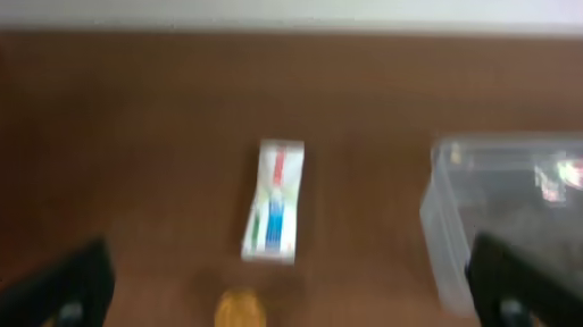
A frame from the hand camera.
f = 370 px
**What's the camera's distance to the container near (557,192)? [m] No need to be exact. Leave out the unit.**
0.41

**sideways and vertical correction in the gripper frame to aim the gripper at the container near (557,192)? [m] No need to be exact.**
0.30 to the right, 0.18 down

